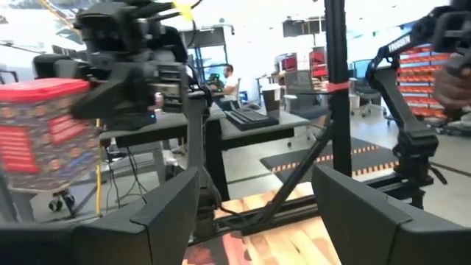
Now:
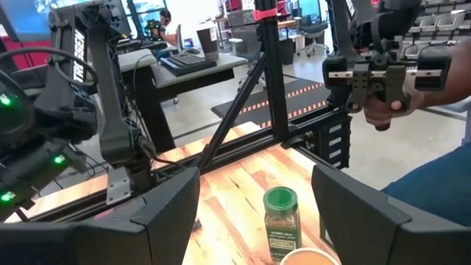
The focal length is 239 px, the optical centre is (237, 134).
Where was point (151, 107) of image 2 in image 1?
[213, 155]
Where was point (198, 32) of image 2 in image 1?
[263, 91]
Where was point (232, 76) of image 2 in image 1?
[293, 135]
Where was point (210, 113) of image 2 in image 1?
[258, 164]
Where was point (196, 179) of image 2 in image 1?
on the gripper
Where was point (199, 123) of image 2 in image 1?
[248, 172]
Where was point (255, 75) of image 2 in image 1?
[322, 141]
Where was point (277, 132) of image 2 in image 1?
hidden
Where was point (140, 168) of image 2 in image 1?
[207, 216]
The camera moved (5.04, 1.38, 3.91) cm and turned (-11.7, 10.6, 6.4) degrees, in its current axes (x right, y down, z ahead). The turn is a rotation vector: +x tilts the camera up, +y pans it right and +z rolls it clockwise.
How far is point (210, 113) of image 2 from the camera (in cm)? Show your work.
Same point in image 1: (258, 164)
Lens distortion: small
With the camera's turn undone = (258, 164) rotated by (11.7, -10.6, -6.4) degrees = (214, 115)
Disparity in x = 214 - 210 = 4 px, too small to triangulate
Depth ≈ 290.8 cm
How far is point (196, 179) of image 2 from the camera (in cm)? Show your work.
Same point in image 1: it moves with the camera, so can't triangulate
Depth ≈ 9.7 cm
